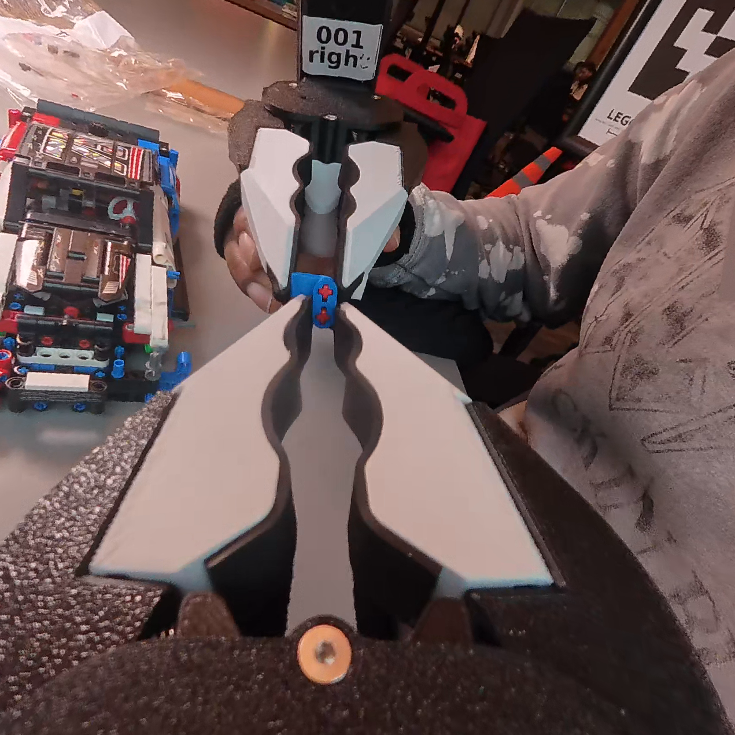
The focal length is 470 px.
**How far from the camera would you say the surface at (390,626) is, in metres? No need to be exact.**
0.21 m.

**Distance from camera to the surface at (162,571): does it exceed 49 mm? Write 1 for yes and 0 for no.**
1

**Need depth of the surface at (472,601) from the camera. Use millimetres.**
64 mm.

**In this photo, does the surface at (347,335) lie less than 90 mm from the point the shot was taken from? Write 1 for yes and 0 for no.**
0

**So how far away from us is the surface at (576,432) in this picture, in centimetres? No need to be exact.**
28 cm.

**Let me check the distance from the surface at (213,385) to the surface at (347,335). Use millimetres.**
37 mm.

